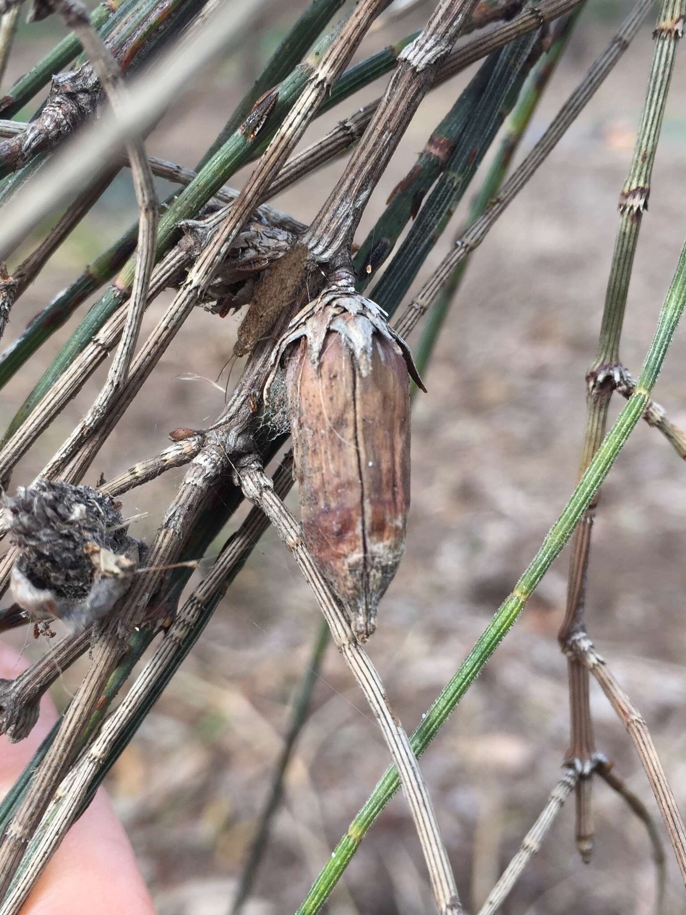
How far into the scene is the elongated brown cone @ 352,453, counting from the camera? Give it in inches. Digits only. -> 2.5
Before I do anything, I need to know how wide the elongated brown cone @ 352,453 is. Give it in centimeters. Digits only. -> 0.7
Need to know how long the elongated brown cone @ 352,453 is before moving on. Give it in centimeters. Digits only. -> 2.1
